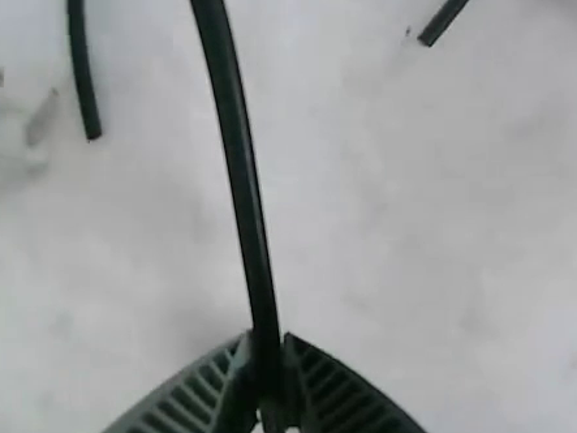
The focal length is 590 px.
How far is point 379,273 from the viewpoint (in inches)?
6.80

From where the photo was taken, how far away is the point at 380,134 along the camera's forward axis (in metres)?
0.15

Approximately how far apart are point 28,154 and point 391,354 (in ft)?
0.40

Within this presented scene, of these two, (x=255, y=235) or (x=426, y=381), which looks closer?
(x=255, y=235)

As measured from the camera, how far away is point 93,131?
0.505ft

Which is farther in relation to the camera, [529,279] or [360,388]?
[529,279]

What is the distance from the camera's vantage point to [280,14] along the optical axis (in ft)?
0.46

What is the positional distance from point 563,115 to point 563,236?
3.6 cm

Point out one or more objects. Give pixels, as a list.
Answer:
- black cord (223,127)

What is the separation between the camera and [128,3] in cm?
14.1

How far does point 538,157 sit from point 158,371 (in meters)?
0.13

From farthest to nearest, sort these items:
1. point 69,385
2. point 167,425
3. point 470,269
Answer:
point 69,385 > point 470,269 > point 167,425

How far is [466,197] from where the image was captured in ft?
0.52

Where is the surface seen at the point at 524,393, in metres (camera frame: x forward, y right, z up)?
(0.192, 0.078, -0.059)

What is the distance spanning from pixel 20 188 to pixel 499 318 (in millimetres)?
144

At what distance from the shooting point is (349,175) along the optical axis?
0.16 m

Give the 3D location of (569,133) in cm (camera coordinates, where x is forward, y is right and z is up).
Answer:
(15.0, 7.2, 2.1)

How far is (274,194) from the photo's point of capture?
0.534 ft
